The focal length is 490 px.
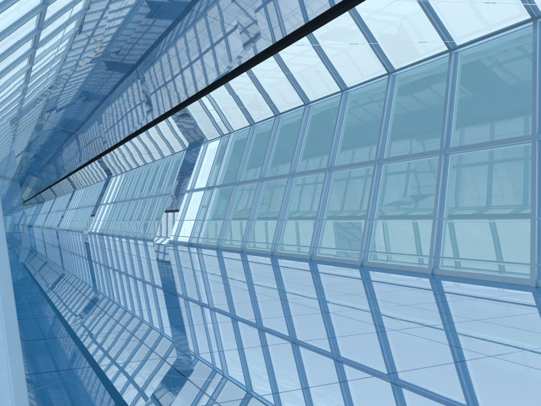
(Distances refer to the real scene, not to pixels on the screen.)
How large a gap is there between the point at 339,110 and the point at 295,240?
2668cm

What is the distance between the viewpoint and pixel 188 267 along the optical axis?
10.5m

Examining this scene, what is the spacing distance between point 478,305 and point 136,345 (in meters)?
3.82

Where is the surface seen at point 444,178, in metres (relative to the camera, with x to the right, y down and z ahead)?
(3.42, -0.49, 9.87)

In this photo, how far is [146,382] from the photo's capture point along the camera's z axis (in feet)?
10.4

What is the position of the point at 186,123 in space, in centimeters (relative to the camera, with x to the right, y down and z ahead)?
(-261, -240, 1512)

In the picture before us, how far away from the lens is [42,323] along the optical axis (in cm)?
484

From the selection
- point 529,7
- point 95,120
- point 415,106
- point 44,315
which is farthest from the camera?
point 415,106

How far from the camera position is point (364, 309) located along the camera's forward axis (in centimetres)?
568

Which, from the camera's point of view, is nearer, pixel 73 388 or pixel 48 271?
pixel 73 388

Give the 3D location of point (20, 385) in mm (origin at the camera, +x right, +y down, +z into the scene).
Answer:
(-414, 287, 927)

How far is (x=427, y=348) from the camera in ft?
13.2

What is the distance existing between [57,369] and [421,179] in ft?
155

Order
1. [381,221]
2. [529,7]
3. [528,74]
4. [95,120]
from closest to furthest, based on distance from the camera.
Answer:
1. [529,7]
2. [95,120]
3. [381,221]
4. [528,74]

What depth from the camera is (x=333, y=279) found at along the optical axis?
8490 mm

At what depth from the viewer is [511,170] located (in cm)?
5136

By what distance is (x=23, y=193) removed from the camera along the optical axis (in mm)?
55182

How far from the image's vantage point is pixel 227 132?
2024 cm

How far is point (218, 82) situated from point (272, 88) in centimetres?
169

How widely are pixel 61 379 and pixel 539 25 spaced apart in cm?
923

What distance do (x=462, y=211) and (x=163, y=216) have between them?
35.8 metres

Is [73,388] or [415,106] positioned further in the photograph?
[415,106]

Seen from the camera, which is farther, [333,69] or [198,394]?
[333,69]
